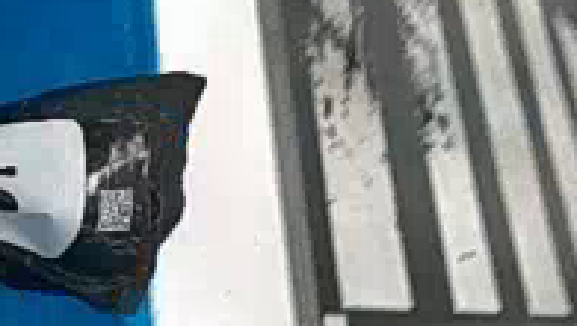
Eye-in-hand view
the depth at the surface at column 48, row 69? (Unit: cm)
28 cm.

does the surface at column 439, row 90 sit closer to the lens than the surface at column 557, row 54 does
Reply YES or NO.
YES.

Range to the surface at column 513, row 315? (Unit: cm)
Close to 280 cm.

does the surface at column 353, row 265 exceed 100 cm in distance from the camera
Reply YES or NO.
YES.

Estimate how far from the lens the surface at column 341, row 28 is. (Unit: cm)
231 cm or so.

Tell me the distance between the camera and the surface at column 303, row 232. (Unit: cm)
About 178 cm from the camera.

